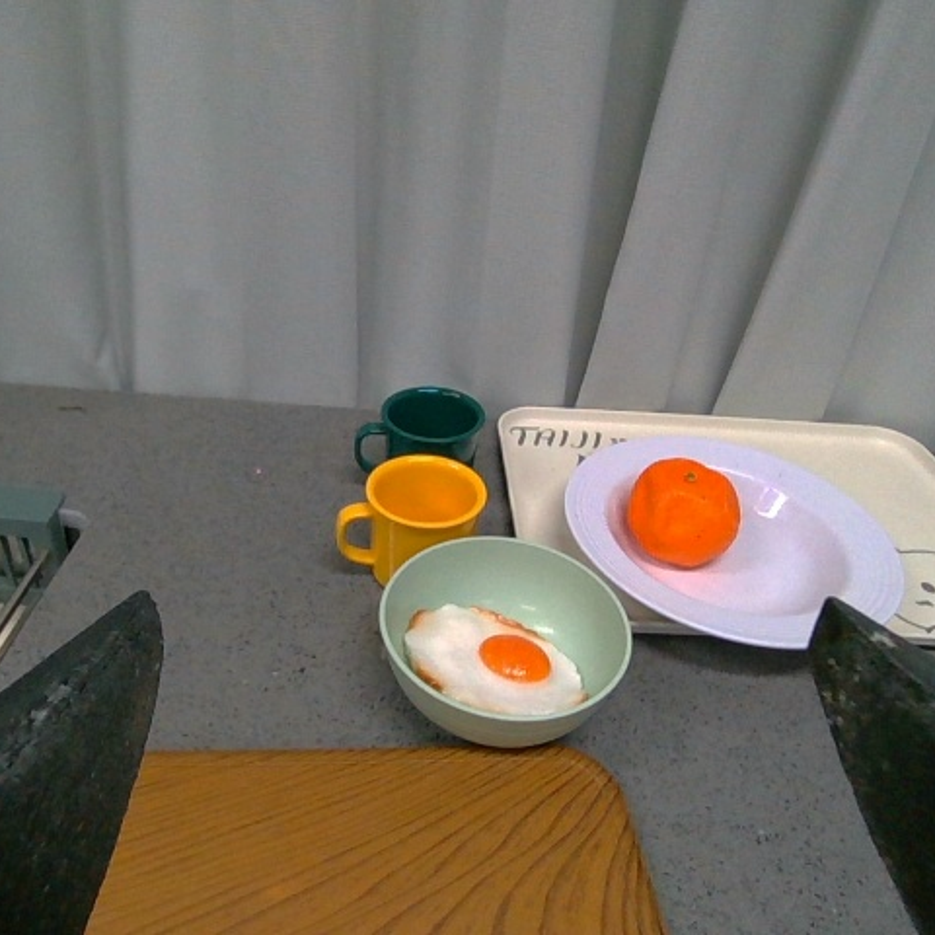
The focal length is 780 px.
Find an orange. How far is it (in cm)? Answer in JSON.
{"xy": [684, 515], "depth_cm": 51.2}
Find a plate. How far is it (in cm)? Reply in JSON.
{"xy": [809, 546], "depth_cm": 56.5}
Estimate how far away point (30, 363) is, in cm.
71.4
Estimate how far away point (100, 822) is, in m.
0.084
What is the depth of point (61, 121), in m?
0.595
